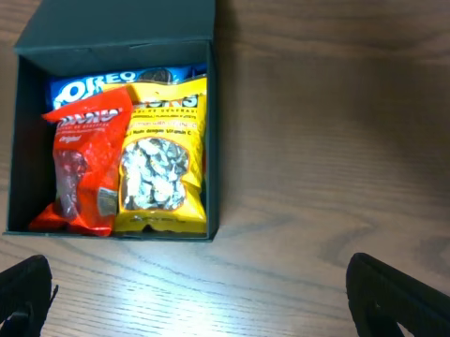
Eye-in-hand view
Robot self-check: advance 0.32 metres in gripper direction; still short of the yellow candy bag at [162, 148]? True or false? Answer: False
Is the blue packet at [72, 89] less than 0.2 metres from the gripper's fingertips? True or false? Answer: False
How far apart sideways are the gripper tips and the yellow candy bag, and in what direction? Answer: Should be 0.03 metres to the left.
